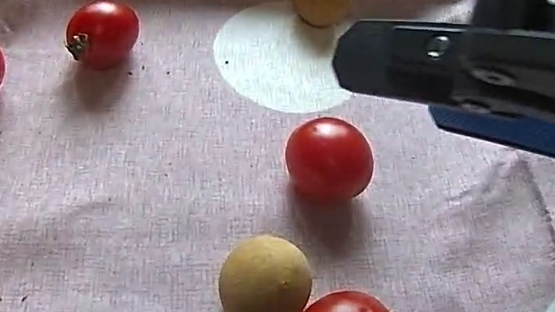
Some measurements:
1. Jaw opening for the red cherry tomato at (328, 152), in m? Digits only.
0.029
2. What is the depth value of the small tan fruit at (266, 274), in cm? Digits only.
12.7
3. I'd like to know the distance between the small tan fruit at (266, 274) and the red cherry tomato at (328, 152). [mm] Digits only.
47
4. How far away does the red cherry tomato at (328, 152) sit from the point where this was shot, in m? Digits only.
0.154
